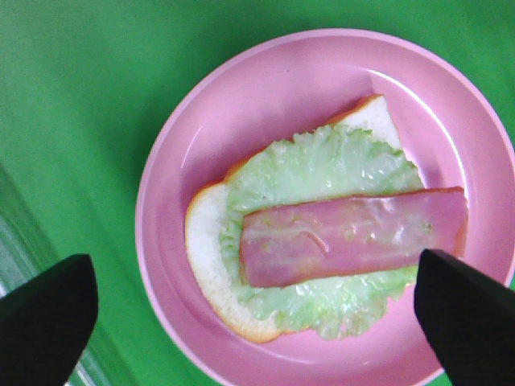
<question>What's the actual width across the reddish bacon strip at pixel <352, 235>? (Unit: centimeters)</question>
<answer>4.2 centimeters</answer>
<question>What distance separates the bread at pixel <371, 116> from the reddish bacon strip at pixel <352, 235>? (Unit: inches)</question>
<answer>2.5 inches</answer>
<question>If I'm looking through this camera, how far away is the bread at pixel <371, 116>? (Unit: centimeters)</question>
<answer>21.1 centimeters</answer>
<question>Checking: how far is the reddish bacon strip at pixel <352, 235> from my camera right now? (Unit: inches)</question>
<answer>8.3 inches</answer>
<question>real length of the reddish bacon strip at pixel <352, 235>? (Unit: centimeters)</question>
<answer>12.2 centimeters</answer>
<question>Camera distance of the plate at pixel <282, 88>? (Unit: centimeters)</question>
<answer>22.0 centimeters</answer>
